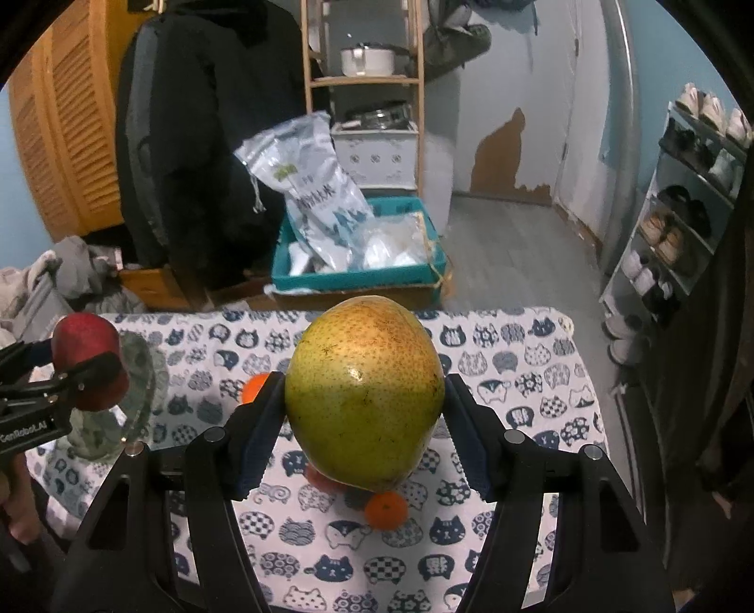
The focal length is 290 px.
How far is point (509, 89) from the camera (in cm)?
105.7
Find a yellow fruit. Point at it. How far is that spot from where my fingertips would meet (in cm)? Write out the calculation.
Where the fingertips would meet: pixel (366, 385), depth ≈ 12.9 cm
Yellow fruit: pixel (365, 386), depth ≈ 8.6 cm
Ahead = object depth − fingertip depth = 8.6 − 12.9 = -4.3 cm
Right of the fingertips ≈ -0.1 cm
Down from the fingertips ≈ -1.2 cm
Distance = √(ahead² + right² + down²) = √((-4.3)² + (-0.1)² + (-1.2)²) = 4.5 cm
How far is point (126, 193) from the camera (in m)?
0.528
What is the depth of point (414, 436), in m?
0.088
